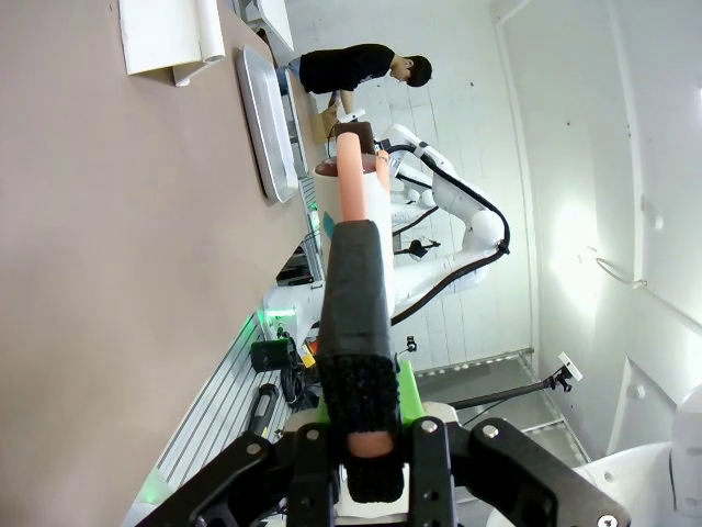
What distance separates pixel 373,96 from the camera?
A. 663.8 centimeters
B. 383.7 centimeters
B

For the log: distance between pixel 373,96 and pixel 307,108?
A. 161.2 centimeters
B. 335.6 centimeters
A

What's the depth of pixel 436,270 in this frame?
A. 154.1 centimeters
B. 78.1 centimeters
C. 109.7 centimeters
C

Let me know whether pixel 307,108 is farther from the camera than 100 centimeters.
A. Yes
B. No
A

